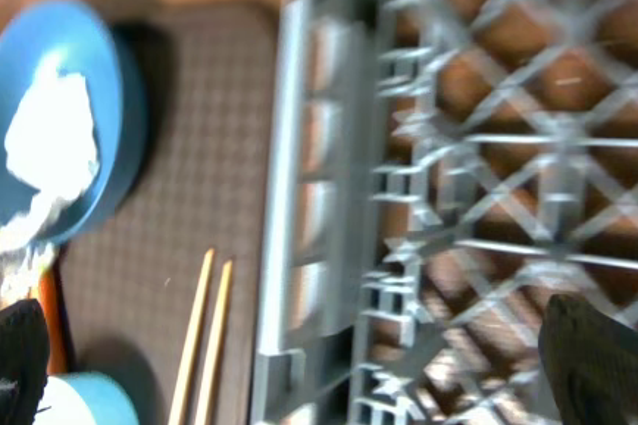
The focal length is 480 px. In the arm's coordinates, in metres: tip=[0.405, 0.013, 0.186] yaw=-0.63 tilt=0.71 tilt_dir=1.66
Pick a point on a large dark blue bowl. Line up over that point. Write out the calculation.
Large dark blue bowl: pixel (59, 36)
Where the gripper would land: (468, 255)
Error right in the image ≈ -0.340 m
Error up in the image ≈ 0.174 m
Image right, in the arm's axes = (cos(yaw), sin(yaw)) = (cos(-0.63), sin(-0.63)) = (0.808, -0.589)
Image up, in the arm's axes = (-sin(yaw), cos(yaw)) = (0.589, 0.808)
Move = error right * image right + error up * image up = -0.340 * (0.808, -0.589) + 0.174 * (0.589, 0.808) = (-0.172, 0.341) m
Goal = tip + move = (0.405, 0.013) + (-0.172, 0.341) = (0.233, 0.354) m
Length of the move = sqrt((-0.172)^2 + 0.341^2) = 0.382 m
Lined up already (within 0.02 m)? 0.382 >= 0.02, so no
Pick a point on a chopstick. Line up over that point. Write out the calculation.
Chopstick: pixel (206, 388)
Where the gripper would land: (468, 255)
Error right in the image ≈ -0.181 m
Error up in the image ≈ -0.105 m
Image right, in the arm's axes = (cos(yaw), sin(yaw)) = (cos(-0.63), sin(-0.63)) = (0.808, -0.589)
Image up, in the arm's axes = (-sin(yaw), cos(yaw)) = (0.589, 0.808)
Move = error right * image right + error up * image up = -0.181 * (0.808, -0.589) + (-0.105) * (0.589, 0.808) = (-0.208, 0.022) m
Goal = tip + move = (0.405, 0.013) + (-0.208, 0.022) = (0.197, 0.035) m
Length of the move = sqrt((-0.208)^2 + 0.022^2) = 0.209 m
Lined up already (within 0.02 m)? 0.209 >= 0.02, so no
